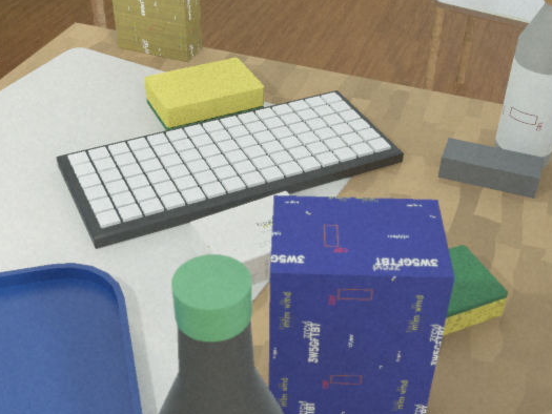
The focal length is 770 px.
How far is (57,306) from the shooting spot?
59.0 centimetres

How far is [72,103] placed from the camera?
32.52 inches

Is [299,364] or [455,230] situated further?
[455,230]

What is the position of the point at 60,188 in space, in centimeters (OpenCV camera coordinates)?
(-19.6, -1.7, 71.0)

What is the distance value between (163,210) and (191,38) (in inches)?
12.09

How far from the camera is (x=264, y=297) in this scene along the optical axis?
60.7cm

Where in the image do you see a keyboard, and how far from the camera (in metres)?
(220, 165), 0.712 metres

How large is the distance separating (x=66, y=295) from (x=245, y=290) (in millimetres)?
348

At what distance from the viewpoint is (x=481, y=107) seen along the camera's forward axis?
836 mm

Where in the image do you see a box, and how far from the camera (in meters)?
(355, 324), 0.411 meters

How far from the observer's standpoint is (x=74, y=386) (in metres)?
0.532

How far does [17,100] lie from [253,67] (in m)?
0.262

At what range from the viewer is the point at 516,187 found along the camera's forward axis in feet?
2.329

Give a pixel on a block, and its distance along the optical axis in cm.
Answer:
(491, 167), 70.8 cm

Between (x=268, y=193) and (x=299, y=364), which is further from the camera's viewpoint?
(x=268, y=193)

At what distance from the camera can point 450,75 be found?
2826 mm

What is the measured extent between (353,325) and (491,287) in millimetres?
209

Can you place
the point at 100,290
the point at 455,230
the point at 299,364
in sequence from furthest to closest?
the point at 455,230 > the point at 100,290 > the point at 299,364

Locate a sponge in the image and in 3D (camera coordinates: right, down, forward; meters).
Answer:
(203, 92), at (-0.073, -0.115, 0.785)

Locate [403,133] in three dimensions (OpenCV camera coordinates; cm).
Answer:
(13.1, -7.5, 79.3)

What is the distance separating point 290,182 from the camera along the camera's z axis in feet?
2.294
